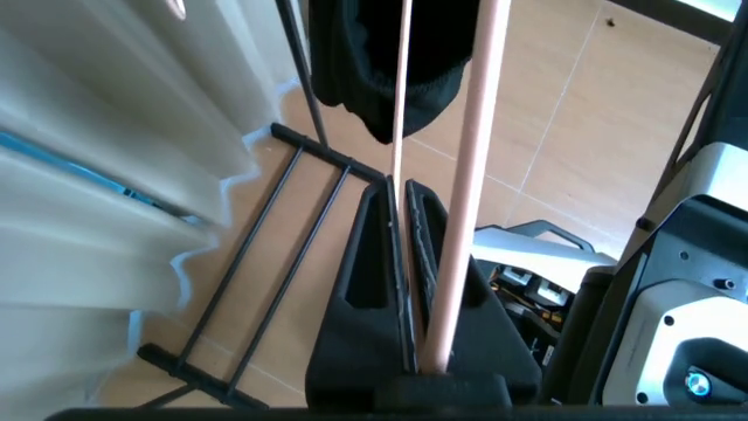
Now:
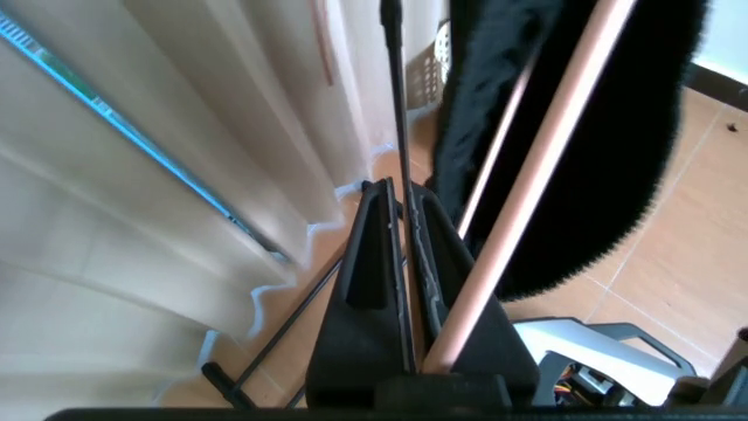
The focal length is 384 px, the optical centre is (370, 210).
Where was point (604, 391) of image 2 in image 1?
[525, 282]
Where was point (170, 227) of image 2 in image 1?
[47, 215]
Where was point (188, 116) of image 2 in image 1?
[24, 76]
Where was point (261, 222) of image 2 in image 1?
[163, 190]
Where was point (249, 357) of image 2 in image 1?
[187, 328]
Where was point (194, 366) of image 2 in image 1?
[126, 351]
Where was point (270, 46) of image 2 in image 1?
out of view
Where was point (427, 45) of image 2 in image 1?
out of view
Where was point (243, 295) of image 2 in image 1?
[162, 267]
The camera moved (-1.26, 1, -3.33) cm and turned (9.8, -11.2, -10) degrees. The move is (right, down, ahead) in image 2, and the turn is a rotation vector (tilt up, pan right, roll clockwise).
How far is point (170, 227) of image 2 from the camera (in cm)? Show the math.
Same point in image 1: (47, 215)
Lens distortion: small
Corrected for the turn = (47, 215) rotated by (-9.8, 11.2, 10) degrees = (155, 233)
Parallax in x = 155 - 170 = -15 px
Pixels from centre = 155 - 370 = -215 px
Depth = (focal length × move right - pixels from centre × move ahead) / parallax = (384 × (-1.26) - (-215) × (-3.33)) / (-15) = (-483.84 - 715.95) / (-15) = -1199.79 / (-15) = 80.0 cm
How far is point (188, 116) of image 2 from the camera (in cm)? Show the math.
Same point in image 1: (24, 76)
Lens distortion: small
Corrected for the turn = (24, 76) rotated by (-9.8, 11.2, 10) degrees = (170, 117)
Parallax in x = 170 - 188 = -18 px
Pixels from centre = 170 - 370 = -200 px
Depth = (focal length × move right - pixels from centre × move ahead) / parallax = (384 × (-1.26) - (-200) × (-3.33)) / (-18) = (-483.84 - 666) / (-18) = -1149.84 / (-18) = 63.9 cm
